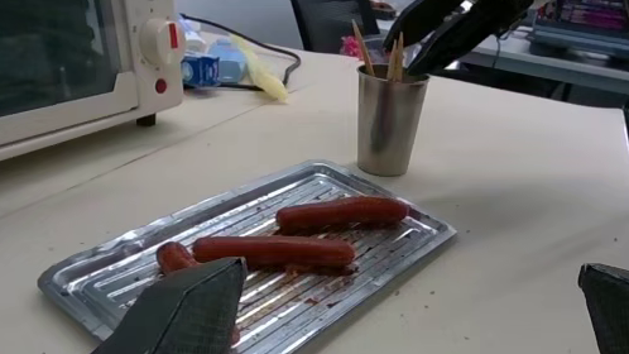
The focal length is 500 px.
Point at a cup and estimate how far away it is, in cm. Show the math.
Location: (392, 106)
Opposite edges: (358, 114), (417, 128)
Span in pixels = sqrt((417 - 358)**2 + (128 - 114)**2) = 61 px
Real span ~ 5.2 cm
Depth = focal length * real span / span in pixels = 500 * 5.2 / 61 = 42.6 cm
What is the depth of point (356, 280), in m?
0.29
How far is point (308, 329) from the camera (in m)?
0.24
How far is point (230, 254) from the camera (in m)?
0.29
